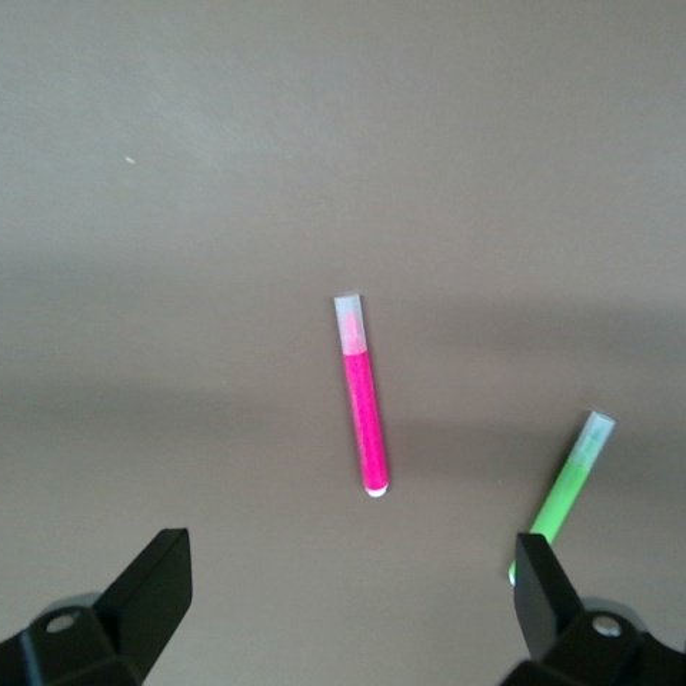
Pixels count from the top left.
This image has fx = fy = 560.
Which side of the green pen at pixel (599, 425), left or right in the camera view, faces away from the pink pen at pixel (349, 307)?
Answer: right
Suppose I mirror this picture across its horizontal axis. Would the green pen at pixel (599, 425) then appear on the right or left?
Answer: right
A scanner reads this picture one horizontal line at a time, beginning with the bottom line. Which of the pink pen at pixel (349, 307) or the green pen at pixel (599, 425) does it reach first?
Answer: the green pen
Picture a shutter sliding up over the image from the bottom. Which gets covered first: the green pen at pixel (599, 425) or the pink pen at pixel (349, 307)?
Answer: the green pen
